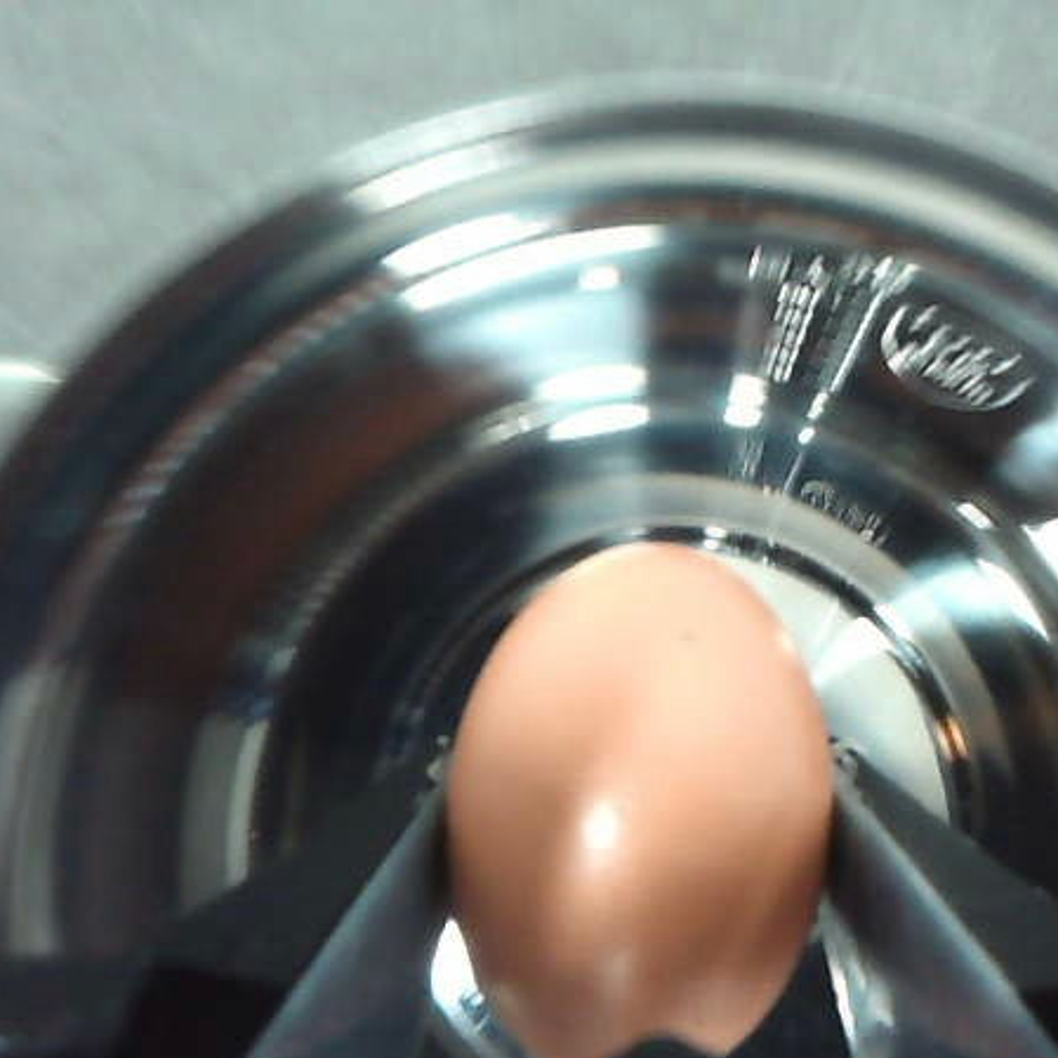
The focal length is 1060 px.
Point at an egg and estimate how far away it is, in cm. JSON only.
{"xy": [639, 771], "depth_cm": 9.8}
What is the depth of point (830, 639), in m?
0.273
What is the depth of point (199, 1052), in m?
0.063
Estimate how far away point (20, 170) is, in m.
0.330
